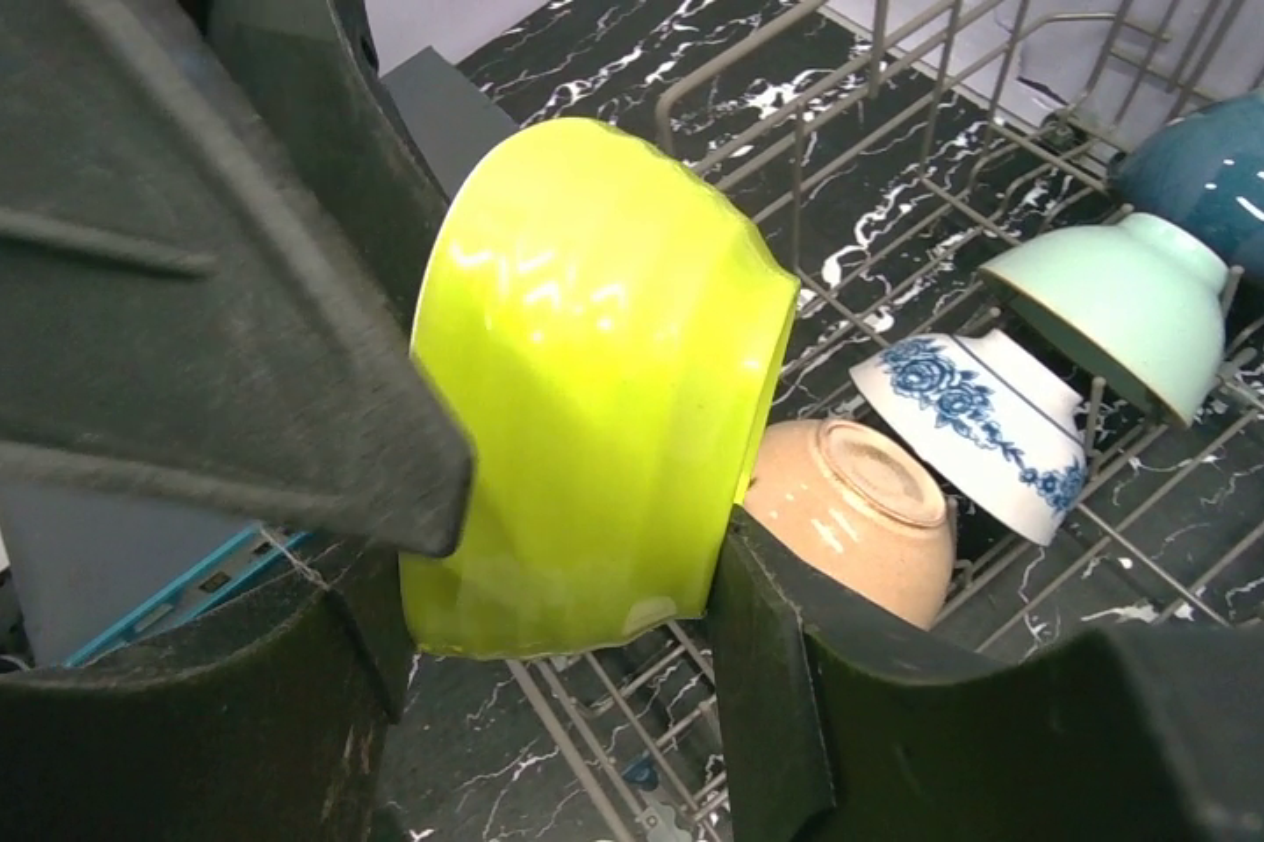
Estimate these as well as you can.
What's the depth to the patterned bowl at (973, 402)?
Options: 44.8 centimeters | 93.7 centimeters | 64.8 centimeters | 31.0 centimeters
31.0 centimeters
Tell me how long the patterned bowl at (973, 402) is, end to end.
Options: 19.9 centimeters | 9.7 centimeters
9.7 centimeters
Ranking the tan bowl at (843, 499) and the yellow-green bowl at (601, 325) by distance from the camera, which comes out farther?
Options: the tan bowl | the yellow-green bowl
the tan bowl
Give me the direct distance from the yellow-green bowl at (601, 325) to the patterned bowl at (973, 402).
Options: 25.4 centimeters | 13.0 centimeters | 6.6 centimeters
25.4 centimeters
